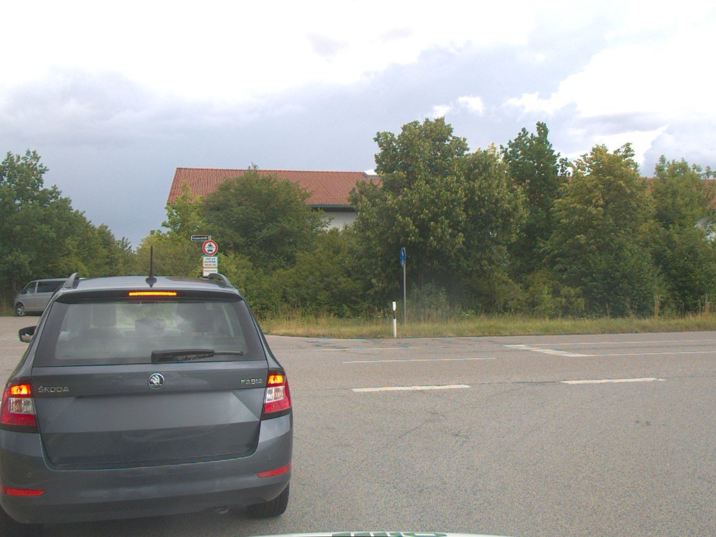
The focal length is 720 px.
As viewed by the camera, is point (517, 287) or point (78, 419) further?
point (517, 287)

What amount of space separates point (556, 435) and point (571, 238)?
2815 centimetres

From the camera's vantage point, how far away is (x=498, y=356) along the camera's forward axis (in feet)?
46.5

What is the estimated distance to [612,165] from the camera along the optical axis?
106ft

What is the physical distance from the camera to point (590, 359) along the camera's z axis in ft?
44.3

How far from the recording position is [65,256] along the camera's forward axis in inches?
2096

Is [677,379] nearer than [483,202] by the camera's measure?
Yes

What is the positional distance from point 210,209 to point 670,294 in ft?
72.6

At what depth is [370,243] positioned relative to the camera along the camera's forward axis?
31336 millimetres

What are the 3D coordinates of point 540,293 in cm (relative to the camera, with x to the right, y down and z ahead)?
(821, 106, 3264)

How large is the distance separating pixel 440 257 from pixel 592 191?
7.90 m

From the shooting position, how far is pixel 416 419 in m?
7.58

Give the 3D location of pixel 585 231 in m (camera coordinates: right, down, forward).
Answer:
(10.27, -1.60, 32.78)

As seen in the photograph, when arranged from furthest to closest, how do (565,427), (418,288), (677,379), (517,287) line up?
1. (517,287)
2. (418,288)
3. (677,379)
4. (565,427)

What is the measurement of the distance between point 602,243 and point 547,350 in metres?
17.9

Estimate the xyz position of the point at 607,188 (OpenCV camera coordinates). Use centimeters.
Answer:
(1119, -342, 3251)

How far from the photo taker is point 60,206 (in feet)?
138

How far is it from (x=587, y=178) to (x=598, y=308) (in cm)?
558

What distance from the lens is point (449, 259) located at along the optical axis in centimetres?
3025

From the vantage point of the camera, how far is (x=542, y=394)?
30.0 feet

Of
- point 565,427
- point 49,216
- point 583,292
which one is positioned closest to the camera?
point 565,427

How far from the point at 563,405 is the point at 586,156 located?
26.4m

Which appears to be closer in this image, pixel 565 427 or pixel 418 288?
pixel 565 427
